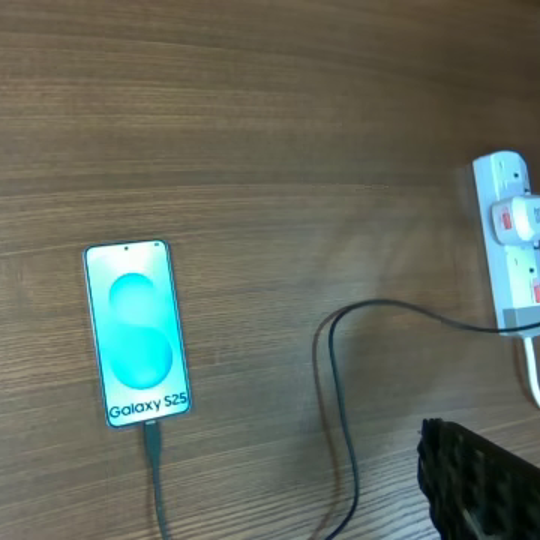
longest dimension the phone at (132,300) -> around 14.5cm
How far should the jaws open to grab the phone at (132,300)? -> around 7.0cm
The phone at (132,300) — depth? -> around 39.8cm
